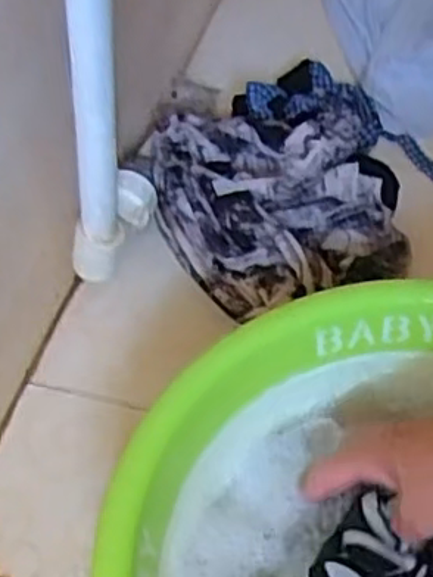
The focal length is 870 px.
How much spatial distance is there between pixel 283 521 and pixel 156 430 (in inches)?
3.99

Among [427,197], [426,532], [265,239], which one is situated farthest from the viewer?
[427,197]

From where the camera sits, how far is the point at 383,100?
80.5 cm

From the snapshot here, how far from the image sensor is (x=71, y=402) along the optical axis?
24.66 inches

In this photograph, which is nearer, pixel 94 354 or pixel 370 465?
pixel 370 465

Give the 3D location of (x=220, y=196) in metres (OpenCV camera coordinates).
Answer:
(0.003, -0.068, 0.653)

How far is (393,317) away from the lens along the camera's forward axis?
53.3 cm

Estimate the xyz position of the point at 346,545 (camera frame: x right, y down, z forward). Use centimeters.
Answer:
(7.4, 14.6, 48.4)

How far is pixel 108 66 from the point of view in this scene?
52.1cm

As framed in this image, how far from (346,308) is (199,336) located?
0.522ft

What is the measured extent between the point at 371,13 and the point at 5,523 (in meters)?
0.648

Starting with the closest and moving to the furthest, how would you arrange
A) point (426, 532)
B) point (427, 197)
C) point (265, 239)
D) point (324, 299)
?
point (426, 532) → point (324, 299) → point (265, 239) → point (427, 197)

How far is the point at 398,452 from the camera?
0.462 meters

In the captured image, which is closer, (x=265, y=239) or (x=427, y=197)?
(x=265, y=239)

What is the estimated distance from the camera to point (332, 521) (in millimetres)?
505

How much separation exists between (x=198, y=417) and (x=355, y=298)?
124 mm

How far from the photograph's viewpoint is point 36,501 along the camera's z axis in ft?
1.889

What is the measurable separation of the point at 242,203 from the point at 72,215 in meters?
0.126

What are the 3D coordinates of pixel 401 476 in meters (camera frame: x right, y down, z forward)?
(0.098, 0.100, 0.453)

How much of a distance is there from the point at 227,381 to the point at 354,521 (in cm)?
10.9

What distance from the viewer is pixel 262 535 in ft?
1.657

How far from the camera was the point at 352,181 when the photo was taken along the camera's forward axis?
2.171 ft

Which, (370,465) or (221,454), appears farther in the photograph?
(221,454)
